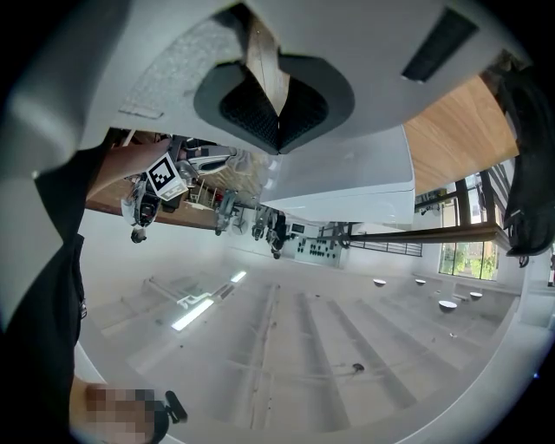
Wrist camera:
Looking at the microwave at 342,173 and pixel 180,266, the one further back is pixel 180,266.
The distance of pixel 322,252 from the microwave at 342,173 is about 560 centimeters.
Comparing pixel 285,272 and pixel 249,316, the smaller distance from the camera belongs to pixel 249,316.
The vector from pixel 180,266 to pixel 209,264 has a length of 155 centimeters.
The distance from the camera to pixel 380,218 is 37 centimeters.
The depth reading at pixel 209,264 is 488 centimeters.
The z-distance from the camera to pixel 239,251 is 553 centimeters.
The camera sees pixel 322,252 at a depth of 535 centimeters.
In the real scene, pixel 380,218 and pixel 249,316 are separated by 407 centimeters, point to point.
